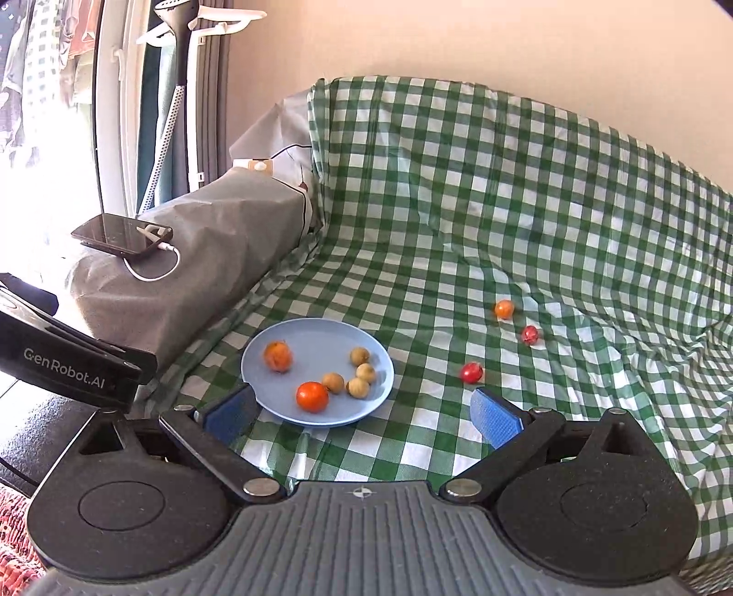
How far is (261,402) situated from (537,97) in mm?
944

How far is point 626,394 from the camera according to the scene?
454mm

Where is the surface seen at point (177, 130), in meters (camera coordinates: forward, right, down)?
(0.754, -0.518, -0.486)

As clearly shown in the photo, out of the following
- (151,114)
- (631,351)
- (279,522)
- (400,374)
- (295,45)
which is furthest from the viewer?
(295,45)

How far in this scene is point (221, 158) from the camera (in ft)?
3.48

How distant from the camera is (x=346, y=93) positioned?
726 millimetres

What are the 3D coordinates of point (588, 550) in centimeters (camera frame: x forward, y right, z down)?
(3.4, 3.4, 3.7)

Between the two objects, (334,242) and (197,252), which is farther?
(334,242)

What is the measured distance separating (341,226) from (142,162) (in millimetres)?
677

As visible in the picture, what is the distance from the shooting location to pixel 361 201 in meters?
0.78

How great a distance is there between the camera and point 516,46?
658 millimetres

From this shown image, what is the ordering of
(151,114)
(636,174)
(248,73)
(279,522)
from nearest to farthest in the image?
(279,522), (636,174), (151,114), (248,73)

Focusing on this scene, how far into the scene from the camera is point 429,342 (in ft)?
1.79

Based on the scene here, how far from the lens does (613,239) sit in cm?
65.7

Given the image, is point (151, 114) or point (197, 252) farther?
point (151, 114)

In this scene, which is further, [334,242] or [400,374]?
[334,242]

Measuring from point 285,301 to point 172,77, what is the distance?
0.73 metres

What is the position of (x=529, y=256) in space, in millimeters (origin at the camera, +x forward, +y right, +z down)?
(719, 377, -114)

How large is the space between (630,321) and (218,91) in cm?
138.0

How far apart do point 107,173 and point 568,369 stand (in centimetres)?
139.9

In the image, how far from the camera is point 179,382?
37.4 cm

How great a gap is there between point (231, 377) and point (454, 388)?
0.31 meters

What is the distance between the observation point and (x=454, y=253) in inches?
28.63
